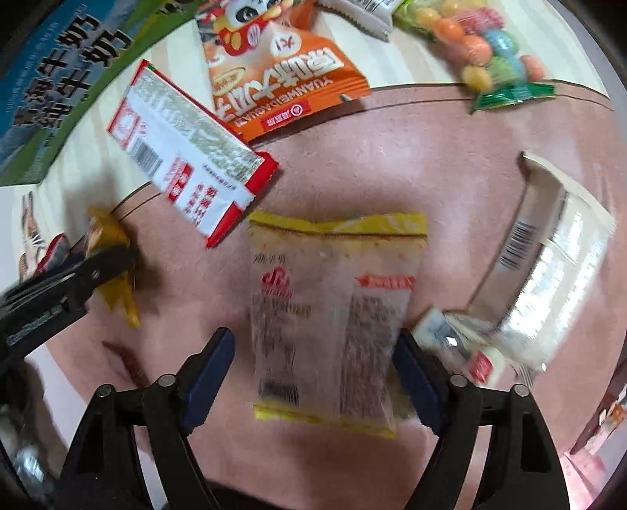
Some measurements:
Estimate depth: point (487, 146). Roughly is fine. around 0.07 m
between point (142, 152) and point (437, 89) which is further from camera point (142, 152)
Give the depth of point (487, 139) relative to the camera. Roughly is fine. around 0.07 m
Can you tell how far point (183, 101) is from the camera? Roughly is fine. around 0.09 m
How much distance separates the camera from point (374, 150)? Roughly is fine. around 0.08 m
If I'm looking through this camera, how far away is point (426, 115)? Roughly is fine. around 0.07 m
How far do you reckon point (426, 115) is from point (487, 146)? Roughly is fine. around 0.03 m
